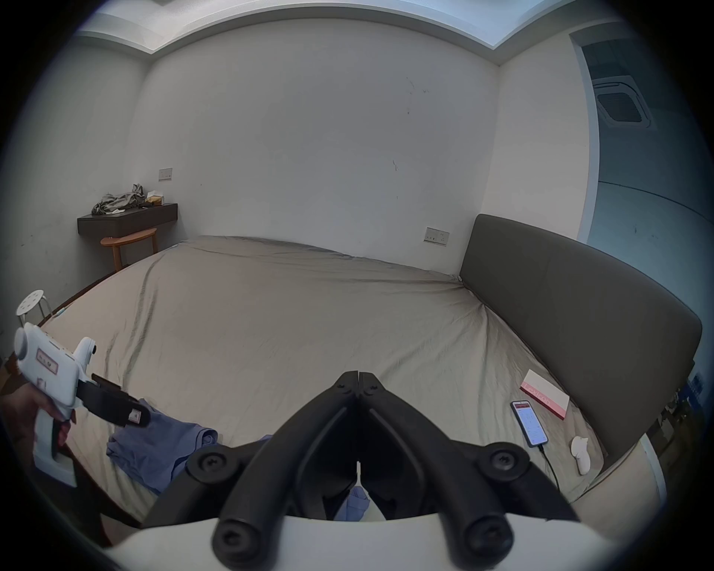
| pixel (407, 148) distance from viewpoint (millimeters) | 1151 |
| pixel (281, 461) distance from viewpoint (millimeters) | 46 |
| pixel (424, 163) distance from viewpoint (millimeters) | 1192 |
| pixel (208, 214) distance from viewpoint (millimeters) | 1277 |
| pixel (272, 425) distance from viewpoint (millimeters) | 326 |
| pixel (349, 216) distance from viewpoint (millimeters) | 1334 |
